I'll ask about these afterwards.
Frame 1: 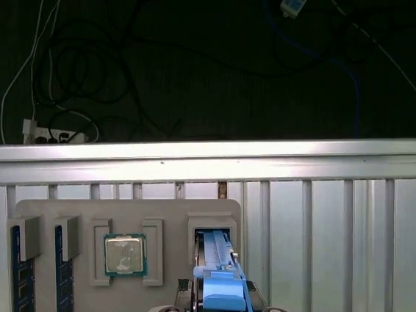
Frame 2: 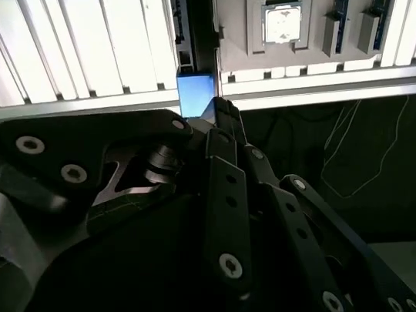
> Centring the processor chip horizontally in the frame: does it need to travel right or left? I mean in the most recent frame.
Left.
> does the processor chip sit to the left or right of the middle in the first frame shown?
Left.
